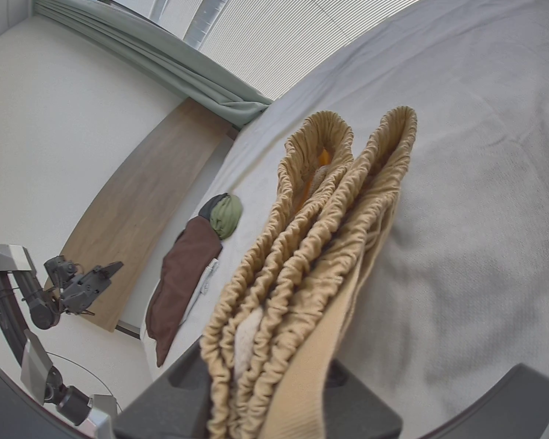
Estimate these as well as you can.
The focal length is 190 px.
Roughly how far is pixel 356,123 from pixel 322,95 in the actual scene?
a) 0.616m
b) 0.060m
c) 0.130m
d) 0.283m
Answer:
d
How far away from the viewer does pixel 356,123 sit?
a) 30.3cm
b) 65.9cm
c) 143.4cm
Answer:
a
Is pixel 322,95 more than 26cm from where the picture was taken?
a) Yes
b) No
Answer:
a
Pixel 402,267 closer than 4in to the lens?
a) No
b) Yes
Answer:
a
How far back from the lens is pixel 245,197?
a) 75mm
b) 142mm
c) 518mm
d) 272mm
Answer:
c
